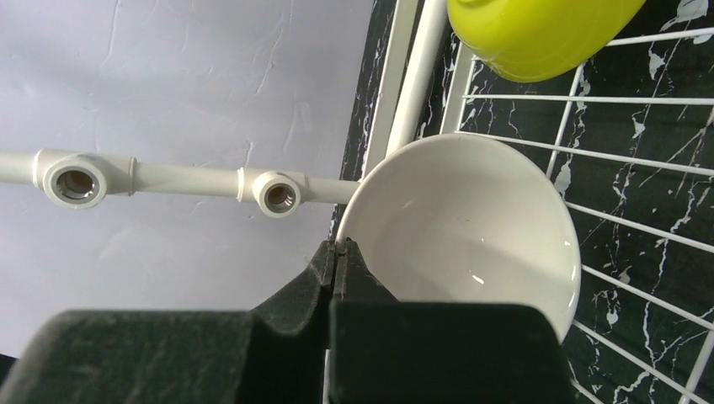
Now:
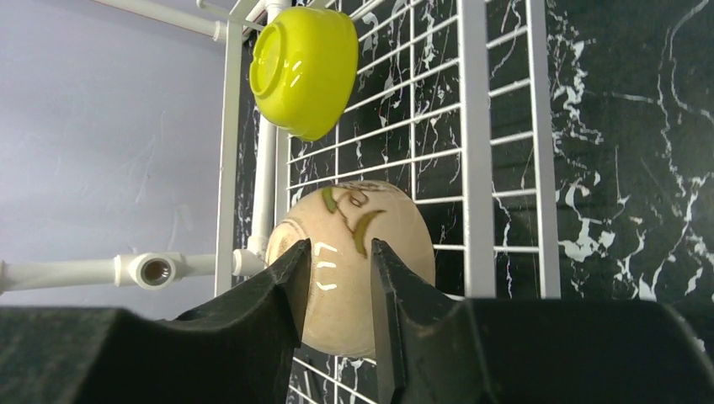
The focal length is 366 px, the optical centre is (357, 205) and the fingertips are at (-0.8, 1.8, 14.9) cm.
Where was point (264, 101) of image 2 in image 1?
[468, 11]
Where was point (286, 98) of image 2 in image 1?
[508, 15]
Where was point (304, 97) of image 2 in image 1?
[543, 21]
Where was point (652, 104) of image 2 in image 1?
out of view
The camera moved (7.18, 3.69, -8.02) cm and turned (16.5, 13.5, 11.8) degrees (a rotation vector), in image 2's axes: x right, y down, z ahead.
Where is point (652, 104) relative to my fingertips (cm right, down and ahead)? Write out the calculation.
In image 1: out of view, so can't triangulate
Depth by eye ~ 16.7 cm
Right of the camera ~ 13.6 cm
Down from the camera ~ -4.7 cm
From the fingertips = (right, down, depth) - fingertips = (13.6, -4.7, 16.7) - (-0.8, 1.8, 14.9) = (14.4, -6.5, 1.8) cm
Between the fingers? no
